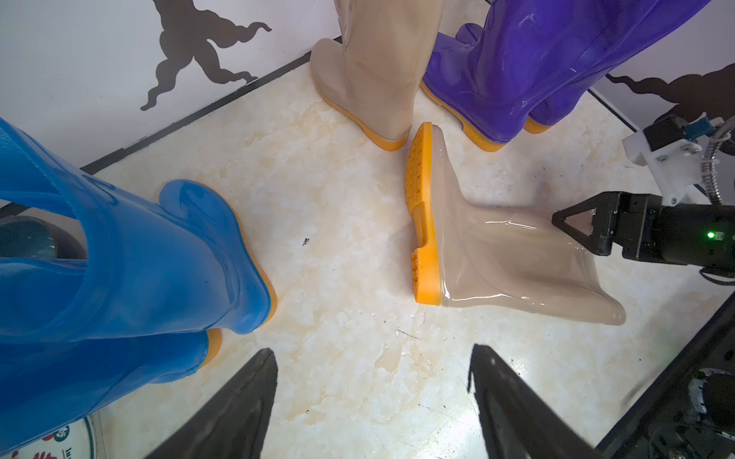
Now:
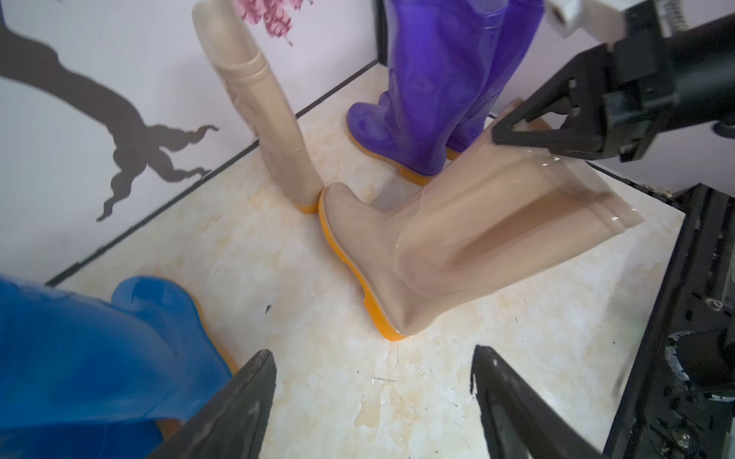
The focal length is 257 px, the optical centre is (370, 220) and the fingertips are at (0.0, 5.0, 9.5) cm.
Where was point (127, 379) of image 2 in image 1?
[195, 294]
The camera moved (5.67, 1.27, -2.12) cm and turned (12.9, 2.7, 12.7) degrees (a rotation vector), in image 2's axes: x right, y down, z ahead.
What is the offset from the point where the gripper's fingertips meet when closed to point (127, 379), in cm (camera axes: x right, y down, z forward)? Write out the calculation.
Same point in image 1: (195, 294)
Lens distortion: small
Without the rotation = (195, 294) rotated by (-12.9, -2.7, -12.7) degrees = (185, 412)
Shift in x = 185 - 127 = 58 px
Pixels from centre = 185 - 370 = -185 px
Depth = (focal length * move right - pixels from centre * move ahead) / shift = (257 * 5.67 - (-185) * (-2.12)) / 58 = (1457.19 - 392.2) / 58 = 1064.99 / 58 = 18.4 cm
Right of the camera: about -17.4 cm
Down from the camera: about 10.7 cm
Offset = (right, down, depth) - fingertips = (-17.4, 10.7, 18.4) - (0.0, 5.0, 9.5) = (-17.4, 5.7, 8.9) cm
If I closed now, would that point be between the fingertips? no
